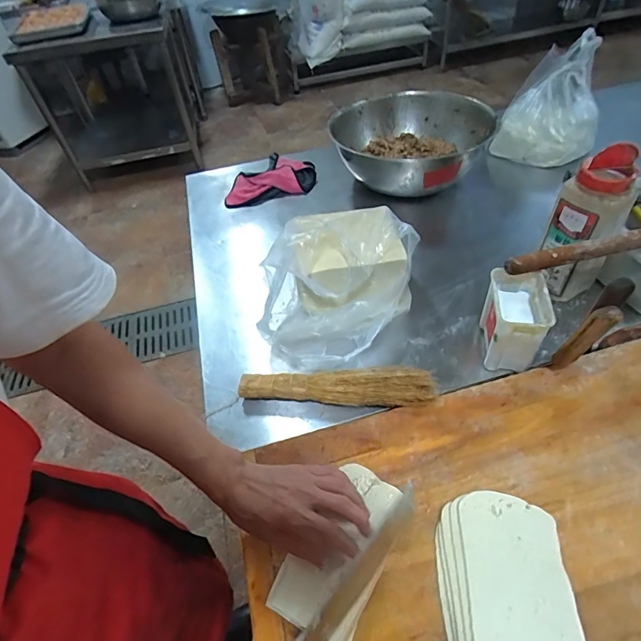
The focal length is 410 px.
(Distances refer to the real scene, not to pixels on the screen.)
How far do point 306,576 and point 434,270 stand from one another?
544 mm

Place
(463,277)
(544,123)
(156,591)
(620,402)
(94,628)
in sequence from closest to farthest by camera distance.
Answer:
(94,628)
(156,591)
(620,402)
(463,277)
(544,123)

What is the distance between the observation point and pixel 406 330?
0.643 metres

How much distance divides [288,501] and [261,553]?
3.58 inches

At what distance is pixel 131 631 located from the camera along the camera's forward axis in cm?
36.3

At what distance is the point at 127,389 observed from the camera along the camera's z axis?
0.372 metres

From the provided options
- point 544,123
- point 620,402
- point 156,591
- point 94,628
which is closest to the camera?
point 94,628

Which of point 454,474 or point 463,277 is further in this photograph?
point 463,277

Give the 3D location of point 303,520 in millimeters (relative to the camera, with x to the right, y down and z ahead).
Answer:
(-16, 186, 377)

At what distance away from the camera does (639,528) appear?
1.346ft

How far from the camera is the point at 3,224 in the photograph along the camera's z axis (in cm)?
23.7

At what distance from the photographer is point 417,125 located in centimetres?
105.0

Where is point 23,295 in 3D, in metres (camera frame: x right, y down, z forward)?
(-0.192, -0.016, 0.262)

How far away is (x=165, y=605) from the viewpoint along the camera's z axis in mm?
421

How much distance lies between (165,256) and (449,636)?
2.204 m

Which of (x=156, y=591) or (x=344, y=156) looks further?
(x=344, y=156)

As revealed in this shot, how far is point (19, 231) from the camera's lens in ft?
0.802

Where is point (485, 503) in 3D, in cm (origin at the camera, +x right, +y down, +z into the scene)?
(16.3, 18.1, 40.1)

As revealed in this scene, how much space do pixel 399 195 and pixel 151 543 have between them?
0.757 m

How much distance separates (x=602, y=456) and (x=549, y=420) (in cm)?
6.3

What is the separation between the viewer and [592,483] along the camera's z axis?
0.442 m

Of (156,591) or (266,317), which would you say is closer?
(156,591)

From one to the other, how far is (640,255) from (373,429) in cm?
44.9
